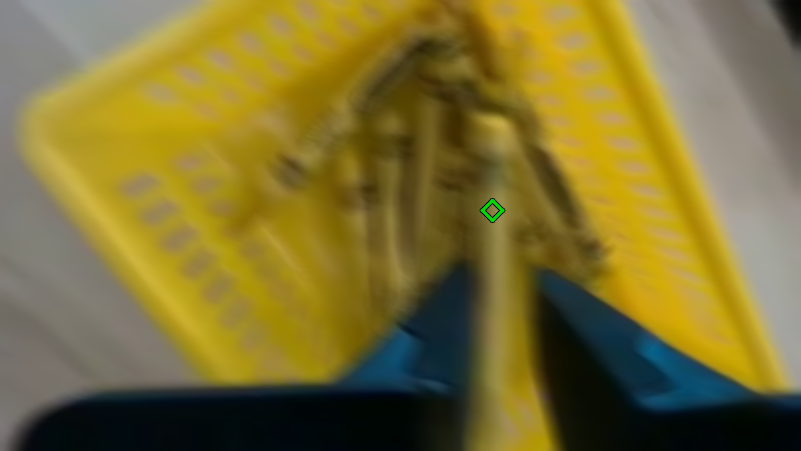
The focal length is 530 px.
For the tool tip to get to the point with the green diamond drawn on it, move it 0.4 cm left, 0.1 cm up and 3.9 cm forward.
